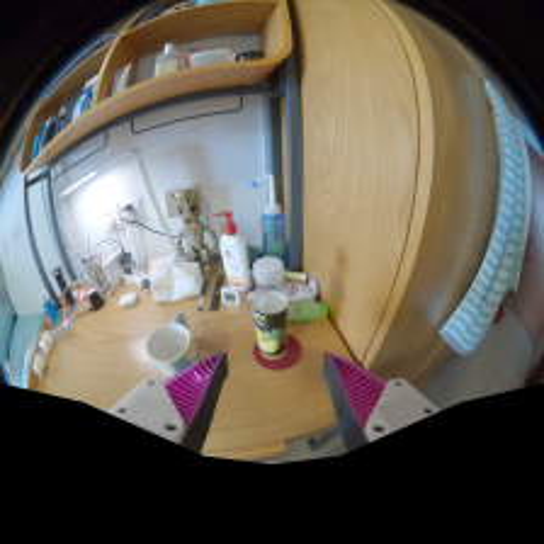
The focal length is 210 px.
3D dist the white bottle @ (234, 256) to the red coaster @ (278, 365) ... 255mm.
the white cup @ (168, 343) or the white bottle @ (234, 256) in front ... The white cup.
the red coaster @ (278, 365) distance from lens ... 346mm.
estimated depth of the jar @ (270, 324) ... 302mm.
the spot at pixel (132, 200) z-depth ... 547mm.
